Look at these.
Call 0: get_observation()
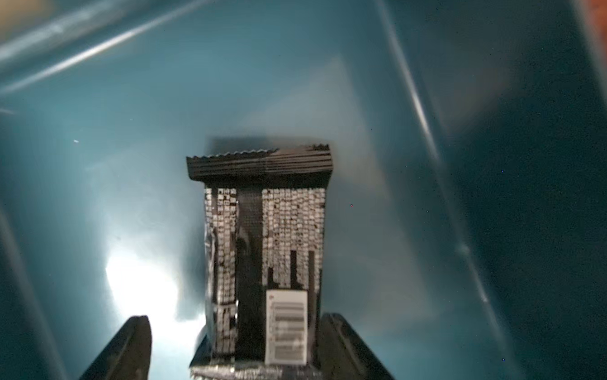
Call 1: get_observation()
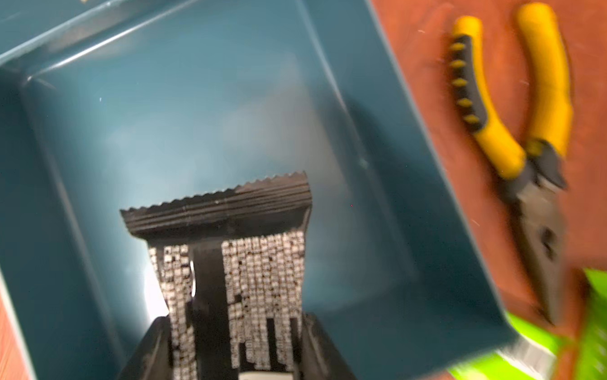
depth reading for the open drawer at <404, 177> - 16.4 centimetres
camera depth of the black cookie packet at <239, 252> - 7.2 centimetres
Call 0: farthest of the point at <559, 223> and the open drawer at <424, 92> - The open drawer at <424, 92>
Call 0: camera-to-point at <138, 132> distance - 11.1 centimetres
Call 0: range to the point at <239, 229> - 9.9 centimetres
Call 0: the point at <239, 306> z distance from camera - 10.2 centimetres
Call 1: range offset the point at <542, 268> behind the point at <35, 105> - 4.1 centimetres
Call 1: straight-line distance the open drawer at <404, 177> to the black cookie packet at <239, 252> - 11.3 centimetres
